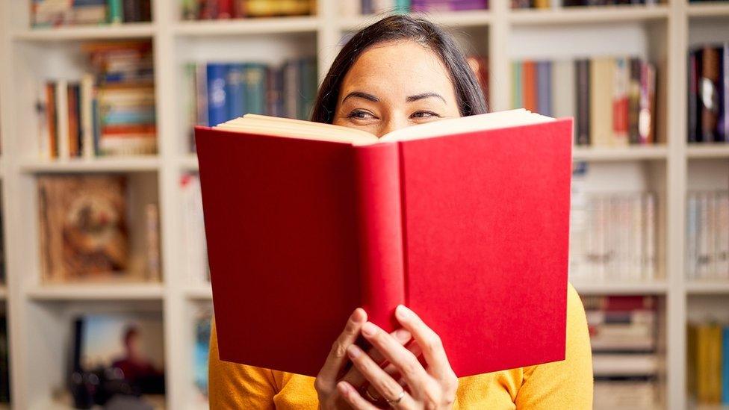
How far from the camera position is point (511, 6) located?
6.23ft

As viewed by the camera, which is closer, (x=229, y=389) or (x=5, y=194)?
(x=229, y=389)

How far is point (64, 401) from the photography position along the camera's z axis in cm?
211

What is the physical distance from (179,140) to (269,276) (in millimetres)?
1323

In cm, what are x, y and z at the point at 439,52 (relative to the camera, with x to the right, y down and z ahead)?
(12, -25, 107)

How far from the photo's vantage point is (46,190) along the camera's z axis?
2062 mm

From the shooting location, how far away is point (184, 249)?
78.0 inches

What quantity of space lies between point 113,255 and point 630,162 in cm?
173

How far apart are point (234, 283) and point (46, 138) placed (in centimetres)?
155

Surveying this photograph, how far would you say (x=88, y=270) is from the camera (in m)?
2.13

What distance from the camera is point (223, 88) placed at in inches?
78.5

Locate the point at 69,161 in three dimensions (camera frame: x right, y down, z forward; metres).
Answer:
(-0.89, -0.13, 1.96)

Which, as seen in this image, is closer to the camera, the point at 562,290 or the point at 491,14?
the point at 562,290

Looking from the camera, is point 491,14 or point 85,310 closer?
point 491,14

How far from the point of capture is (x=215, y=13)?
198 centimetres

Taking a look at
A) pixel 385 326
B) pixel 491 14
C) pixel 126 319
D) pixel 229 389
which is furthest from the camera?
pixel 126 319

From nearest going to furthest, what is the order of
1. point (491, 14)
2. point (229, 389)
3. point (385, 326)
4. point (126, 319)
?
point (385, 326) < point (229, 389) < point (491, 14) < point (126, 319)

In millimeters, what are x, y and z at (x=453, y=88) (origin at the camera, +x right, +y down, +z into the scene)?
(146, -192, 1069)

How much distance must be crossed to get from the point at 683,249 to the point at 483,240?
137 cm

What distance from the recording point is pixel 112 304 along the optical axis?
7.43 feet

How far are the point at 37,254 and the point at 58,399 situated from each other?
1.59ft

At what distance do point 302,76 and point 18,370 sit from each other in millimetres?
1253

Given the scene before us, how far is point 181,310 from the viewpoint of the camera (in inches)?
77.3
